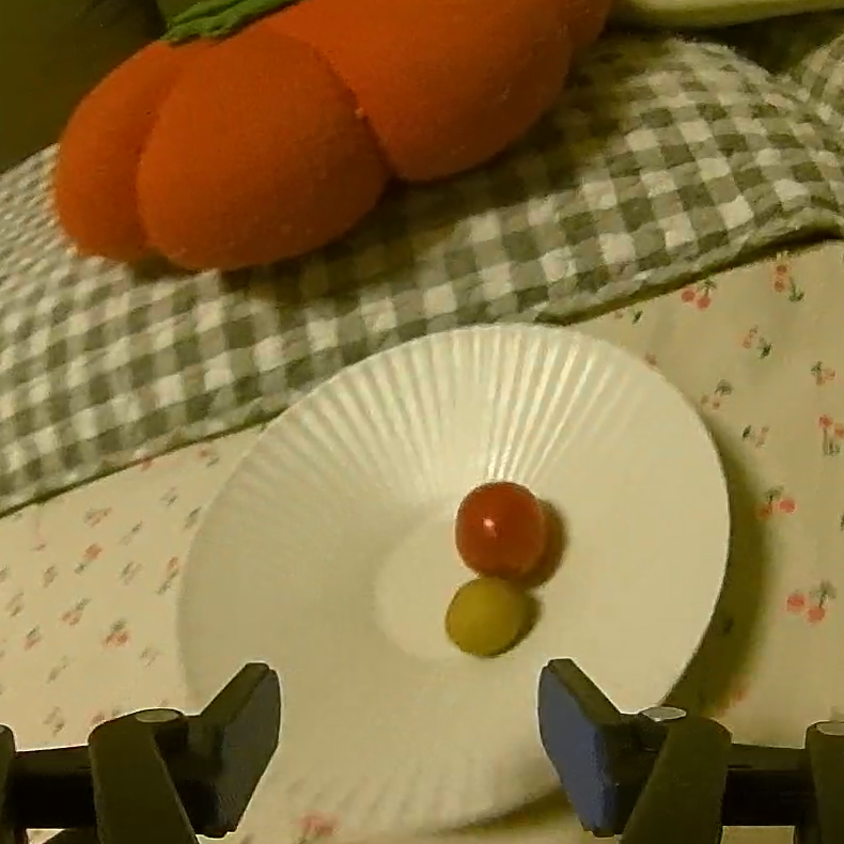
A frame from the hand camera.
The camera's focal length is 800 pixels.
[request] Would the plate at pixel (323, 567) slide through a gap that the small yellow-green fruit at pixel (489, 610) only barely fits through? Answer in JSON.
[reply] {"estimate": "no"}
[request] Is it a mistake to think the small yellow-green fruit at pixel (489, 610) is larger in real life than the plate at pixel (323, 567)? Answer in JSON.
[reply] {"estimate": "yes"}
